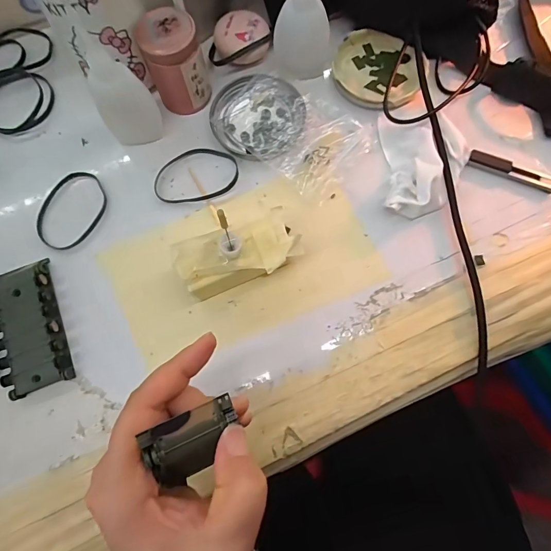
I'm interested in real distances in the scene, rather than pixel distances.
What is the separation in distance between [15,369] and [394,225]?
0.979 feet

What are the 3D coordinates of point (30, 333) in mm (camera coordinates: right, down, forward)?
(-176, 42, 270)

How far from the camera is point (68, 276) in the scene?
11.57 inches

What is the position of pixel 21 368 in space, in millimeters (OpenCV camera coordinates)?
(-180, 66, 266)

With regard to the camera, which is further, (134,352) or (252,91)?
(252,91)

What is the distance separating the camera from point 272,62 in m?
0.319

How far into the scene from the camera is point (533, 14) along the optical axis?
0.346 metres

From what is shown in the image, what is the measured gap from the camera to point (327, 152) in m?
0.307

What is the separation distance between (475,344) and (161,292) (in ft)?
0.764

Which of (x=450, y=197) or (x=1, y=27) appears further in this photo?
(x=1, y=27)

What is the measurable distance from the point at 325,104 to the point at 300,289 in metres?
0.159

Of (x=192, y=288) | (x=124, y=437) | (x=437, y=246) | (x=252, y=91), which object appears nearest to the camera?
(x=124, y=437)

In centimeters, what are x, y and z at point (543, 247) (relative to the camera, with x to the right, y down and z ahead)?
(20.1, -2.1, 28.2)

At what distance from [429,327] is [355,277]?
6.4 cm

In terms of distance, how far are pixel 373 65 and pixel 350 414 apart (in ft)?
0.975

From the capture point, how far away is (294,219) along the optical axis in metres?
0.299

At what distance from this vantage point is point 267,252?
0.852 ft

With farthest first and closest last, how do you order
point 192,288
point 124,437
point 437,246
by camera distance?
1. point 437,246
2. point 192,288
3. point 124,437

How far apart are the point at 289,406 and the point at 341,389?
0.039 meters

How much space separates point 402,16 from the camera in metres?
0.314

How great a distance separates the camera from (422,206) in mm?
279

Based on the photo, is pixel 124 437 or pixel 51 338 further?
pixel 51 338

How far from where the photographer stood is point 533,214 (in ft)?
0.965
